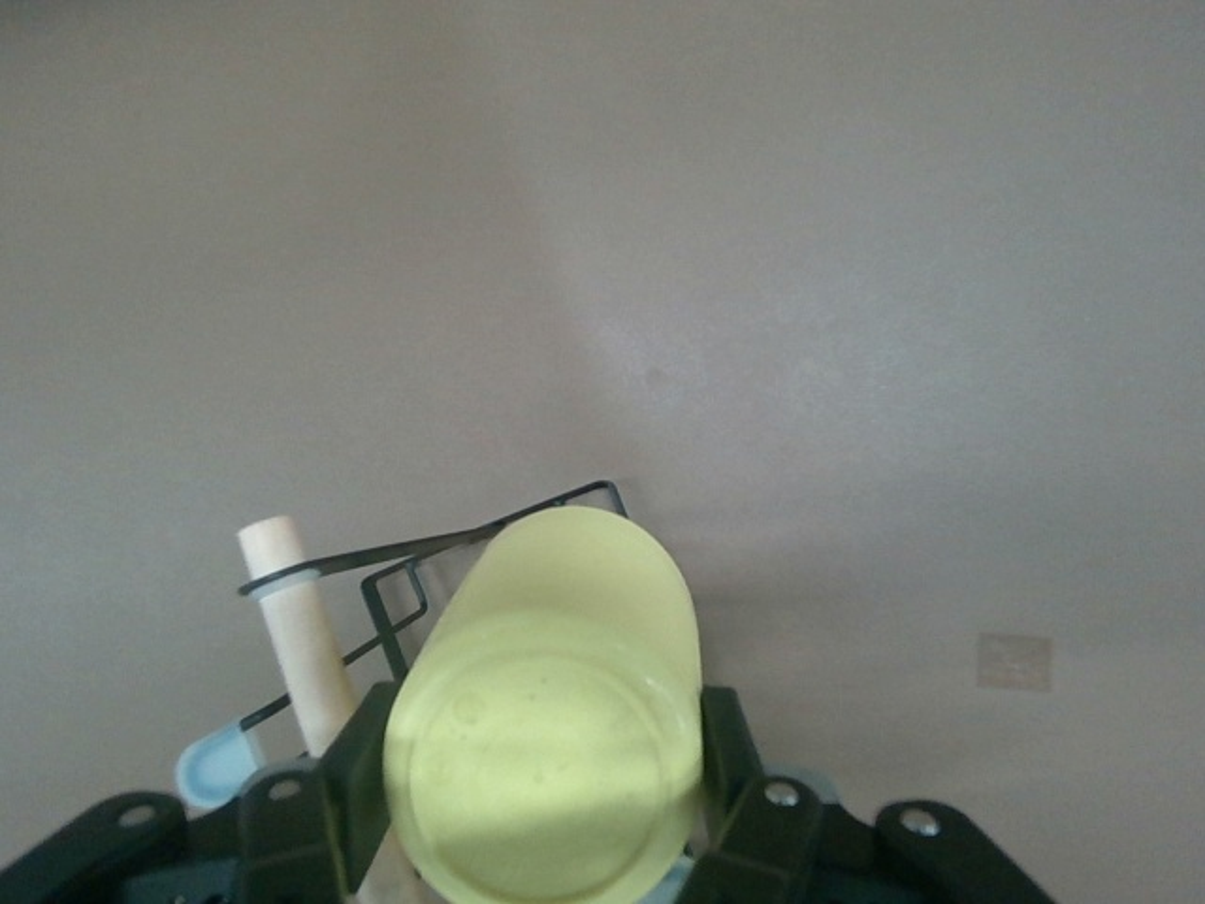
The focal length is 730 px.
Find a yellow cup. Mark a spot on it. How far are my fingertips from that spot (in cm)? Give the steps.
Where the fingertips would meet: pixel (559, 720), depth ≈ 16.4 cm
Yellow cup: pixel (546, 748), depth ≈ 13.0 cm
Forward = object depth − fingertip depth = 13.0 − 16.4 = -3.4 cm
Right of the fingertips ≈ 0.0 cm
Down from the fingertips ≈ -0.7 cm
Total distance = √(forward² + right² + down²) = √((-3.4)² + 0.0² + (-0.7)²) = 3.5 cm
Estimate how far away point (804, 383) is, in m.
0.332
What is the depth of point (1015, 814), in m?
0.310
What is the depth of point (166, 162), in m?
0.387
